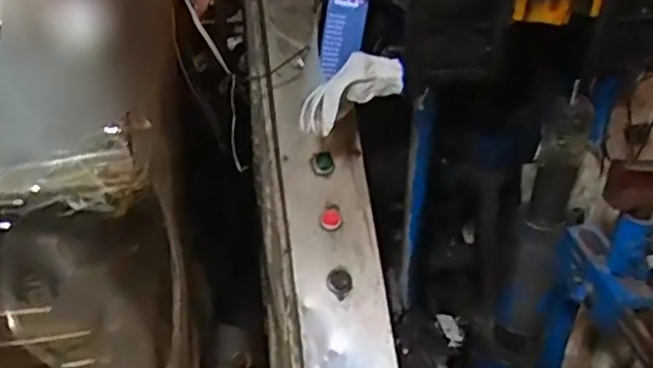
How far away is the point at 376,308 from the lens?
0.895 m

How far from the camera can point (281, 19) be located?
1032 millimetres

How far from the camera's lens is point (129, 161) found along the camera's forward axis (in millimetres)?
541

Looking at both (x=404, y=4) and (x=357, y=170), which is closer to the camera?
(x=404, y=4)

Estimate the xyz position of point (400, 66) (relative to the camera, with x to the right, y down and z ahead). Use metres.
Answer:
(0.088, -0.140, 0.779)

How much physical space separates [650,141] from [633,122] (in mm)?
55

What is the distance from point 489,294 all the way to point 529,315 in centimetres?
20.0

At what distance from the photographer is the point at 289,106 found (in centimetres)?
96.6

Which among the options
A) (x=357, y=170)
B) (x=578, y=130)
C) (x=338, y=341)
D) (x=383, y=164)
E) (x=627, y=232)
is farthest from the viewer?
(x=383, y=164)

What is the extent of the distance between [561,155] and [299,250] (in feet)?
1.217

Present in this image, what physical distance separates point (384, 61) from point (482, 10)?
0.415 feet

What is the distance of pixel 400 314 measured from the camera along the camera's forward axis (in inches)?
40.05

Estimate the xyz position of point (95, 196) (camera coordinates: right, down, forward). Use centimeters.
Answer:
(-19.5, 1.0, 54.9)

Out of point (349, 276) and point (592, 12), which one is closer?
point (592, 12)

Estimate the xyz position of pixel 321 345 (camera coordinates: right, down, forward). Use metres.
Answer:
(-0.007, 0.218, 0.877)

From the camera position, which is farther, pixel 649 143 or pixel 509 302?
pixel 649 143

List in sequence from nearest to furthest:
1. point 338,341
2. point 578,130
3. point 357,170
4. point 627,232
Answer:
point 627,232 < point 578,130 < point 338,341 < point 357,170

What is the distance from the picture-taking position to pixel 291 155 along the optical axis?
3.178 feet

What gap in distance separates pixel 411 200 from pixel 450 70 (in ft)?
0.644

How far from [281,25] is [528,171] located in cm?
45.3

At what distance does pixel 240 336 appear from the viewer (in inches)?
60.19

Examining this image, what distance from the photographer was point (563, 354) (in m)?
0.919

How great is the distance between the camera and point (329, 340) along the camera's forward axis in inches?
34.51
